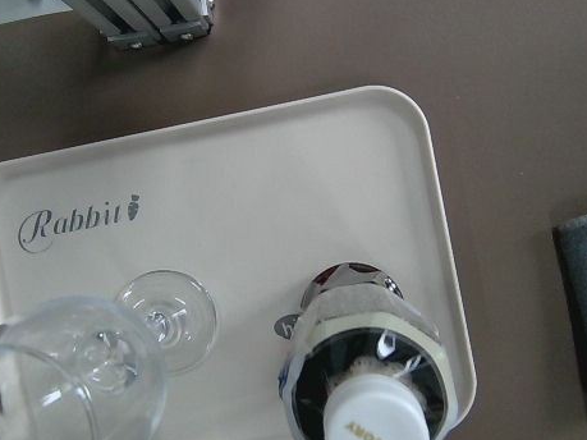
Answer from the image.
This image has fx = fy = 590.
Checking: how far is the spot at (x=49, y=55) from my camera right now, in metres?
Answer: In this image, the depth of the spot at (x=49, y=55) is roughly 0.39 metres.
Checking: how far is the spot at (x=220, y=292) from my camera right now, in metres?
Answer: In this image, the depth of the spot at (x=220, y=292) is roughly 0.39 metres.
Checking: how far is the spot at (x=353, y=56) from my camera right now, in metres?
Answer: In this image, the depth of the spot at (x=353, y=56) is roughly 0.38 metres.
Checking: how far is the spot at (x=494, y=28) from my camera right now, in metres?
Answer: In this image, the depth of the spot at (x=494, y=28) is roughly 0.38 metres.
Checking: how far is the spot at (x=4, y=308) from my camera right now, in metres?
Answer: In this image, the depth of the spot at (x=4, y=308) is roughly 0.39 metres.
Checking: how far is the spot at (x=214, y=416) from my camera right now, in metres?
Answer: In this image, the depth of the spot at (x=214, y=416) is roughly 0.39 metres.
